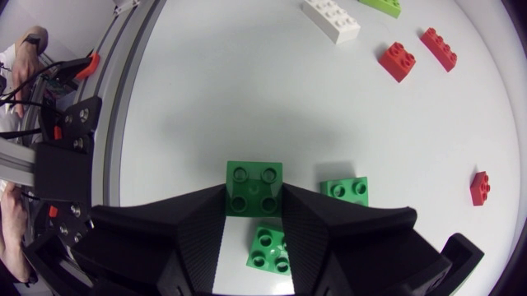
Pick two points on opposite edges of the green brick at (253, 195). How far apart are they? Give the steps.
Actual span ≈ 3.3 cm
Edge pixels: (253, 217), (255, 161)
Apparent span = √((255 - 253)² + (217 - 161)²) = 56 px
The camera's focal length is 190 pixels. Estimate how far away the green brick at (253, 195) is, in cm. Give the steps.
Distance from the camera = focal length × actual span / apparent span = 190 × 3.3 / 56 = 11.2 cm
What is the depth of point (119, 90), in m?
0.157
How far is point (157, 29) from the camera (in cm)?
20.1
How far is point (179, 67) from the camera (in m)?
0.175
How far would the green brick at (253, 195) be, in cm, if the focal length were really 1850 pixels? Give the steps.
Distance from the camera = focal length × actual span / apparent span = 1850 × 3.3 / 56 = 109.0 cm
